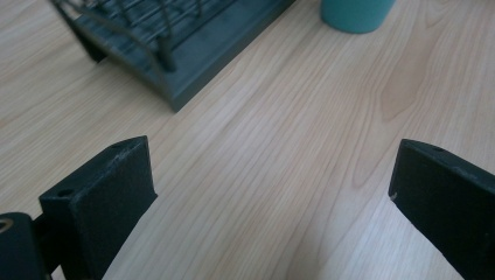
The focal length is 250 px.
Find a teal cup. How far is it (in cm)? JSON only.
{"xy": [353, 15], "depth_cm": 21.4}
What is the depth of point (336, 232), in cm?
13.8
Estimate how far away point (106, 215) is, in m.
0.07
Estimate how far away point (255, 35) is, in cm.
22.3
